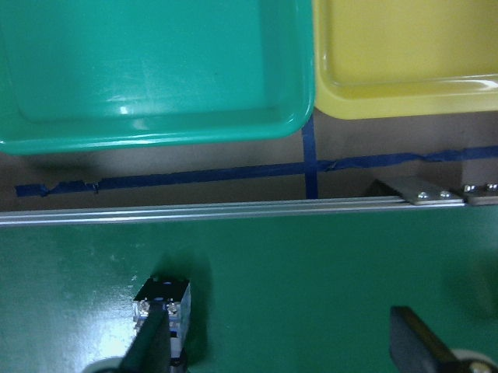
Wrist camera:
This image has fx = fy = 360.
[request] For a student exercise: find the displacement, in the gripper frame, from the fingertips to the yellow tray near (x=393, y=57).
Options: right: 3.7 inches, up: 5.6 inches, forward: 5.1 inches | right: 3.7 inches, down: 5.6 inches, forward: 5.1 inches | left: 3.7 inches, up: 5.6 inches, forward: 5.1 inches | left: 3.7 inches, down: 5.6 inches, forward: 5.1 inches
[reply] right: 3.7 inches, up: 5.6 inches, forward: 5.1 inches
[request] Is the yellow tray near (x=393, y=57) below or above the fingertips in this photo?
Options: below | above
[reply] above
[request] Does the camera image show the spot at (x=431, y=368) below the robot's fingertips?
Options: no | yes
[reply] yes
